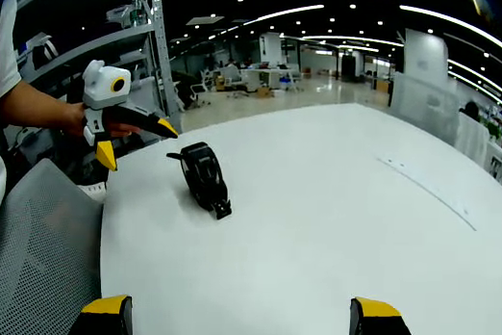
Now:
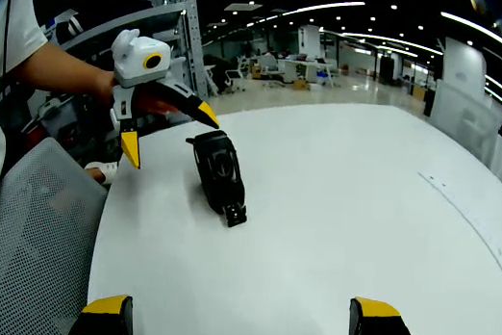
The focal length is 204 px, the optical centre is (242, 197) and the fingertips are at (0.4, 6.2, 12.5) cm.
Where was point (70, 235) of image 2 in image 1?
[73, 249]
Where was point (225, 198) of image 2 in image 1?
[212, 197]
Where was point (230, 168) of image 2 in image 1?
[214, 172]
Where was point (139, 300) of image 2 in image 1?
[139, 302]
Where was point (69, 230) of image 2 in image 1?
[71, 245]
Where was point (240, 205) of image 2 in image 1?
[225, 201]
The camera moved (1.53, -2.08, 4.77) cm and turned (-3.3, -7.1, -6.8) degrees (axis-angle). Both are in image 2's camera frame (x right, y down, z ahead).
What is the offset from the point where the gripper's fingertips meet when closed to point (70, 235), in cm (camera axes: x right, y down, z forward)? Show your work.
Match in image 1: (73, 249)
Lens distortion: too large to triangulate
Depth by eye: about 20.9 cm
Right of the camera: about -24.2 cm
Down from the camera: about 5.4 cm
From the fingertips = (right, down, depth) - fingertips = (-24.2, 5.4, 20.9) - (0.4, 6.2, 12.5) = (-24.6, -0.8, 8.4) cm
Between the fingers? no
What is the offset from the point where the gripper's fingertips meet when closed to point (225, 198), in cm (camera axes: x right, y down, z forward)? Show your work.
Match in image 1: (212, 197)
Lens distortion: small
With the camera's turn undone = (212, 197) rotated by (3.3, 7.1, 6.8) degrees = (238, 183)
Disparity in y = 183 - 198 = -15 px
Pixels from centre = 183 - 197 = -14 px
Depth = (focal length * move down - pixels from centre * move ahead) / disparity = (204 * (-2.08) - (-14) * 4.77) / (-15) = (-424.32 - (-66.78)) / (-15) = -357.54 / (-15) = 23.8 cm
Right of the camera = (x - centre x) * depth / focal length = (225 - 242) * 23.8 / 204 = -2.0 cm
Down from the camera = (y - centre y) * depth / focal length = (198 - 197) * 23.8 / 204 = 0.1 cm
From the fingertips = (right, down, depth) - fingertips = (-2.0, 0.1, 23.8) - (0.4, 6.2, 12.5) = (-2.4, -6.1, 11.3) cm
Between the fingers? no
